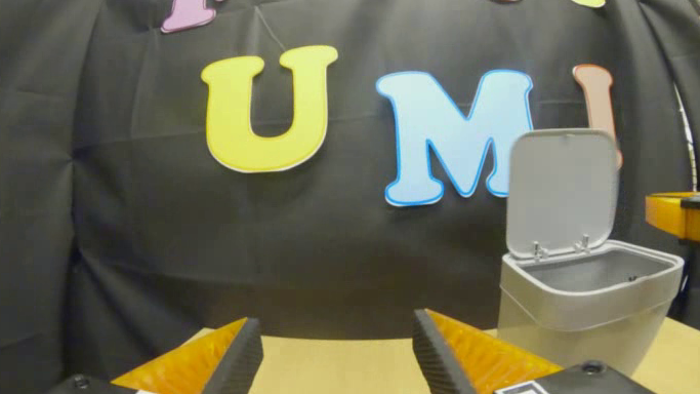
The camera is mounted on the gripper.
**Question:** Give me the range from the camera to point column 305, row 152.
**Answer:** 75.0 centimeters

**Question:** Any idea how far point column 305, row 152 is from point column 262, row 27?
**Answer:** 41.6 centimeters

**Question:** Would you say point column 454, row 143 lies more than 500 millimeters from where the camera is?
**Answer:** yes

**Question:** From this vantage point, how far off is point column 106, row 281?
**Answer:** 78.2 centimeters

